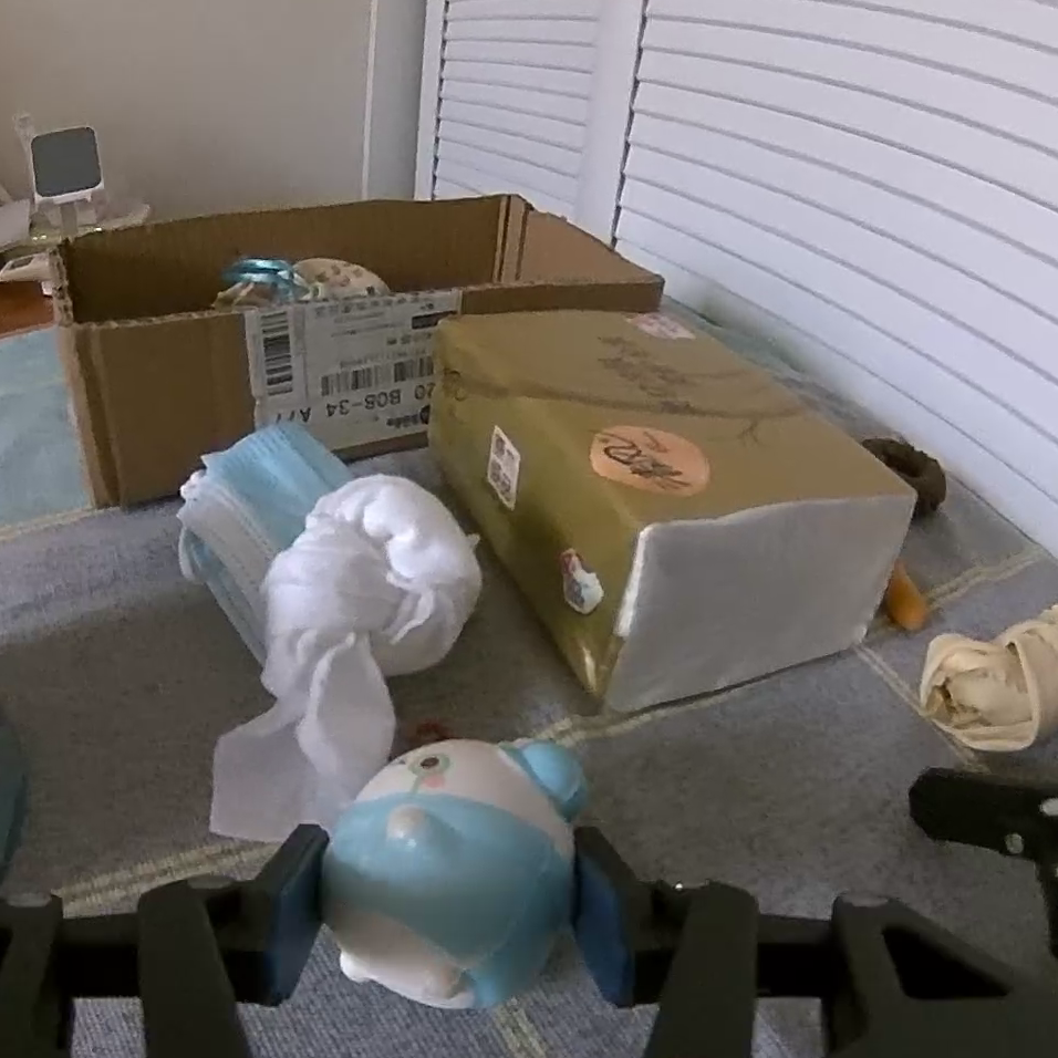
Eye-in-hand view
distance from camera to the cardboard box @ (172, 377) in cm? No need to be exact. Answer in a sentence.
It's about 24 centimeters away.
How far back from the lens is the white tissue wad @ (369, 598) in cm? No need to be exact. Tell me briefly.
18 centimeters.
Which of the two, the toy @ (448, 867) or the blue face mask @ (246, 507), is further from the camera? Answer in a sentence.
The blue face mask sits farther back.
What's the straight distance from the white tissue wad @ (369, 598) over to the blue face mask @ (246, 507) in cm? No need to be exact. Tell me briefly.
Roughly 6 centimeters.
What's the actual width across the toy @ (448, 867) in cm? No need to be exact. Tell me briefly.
Looks like 4 centimeters.
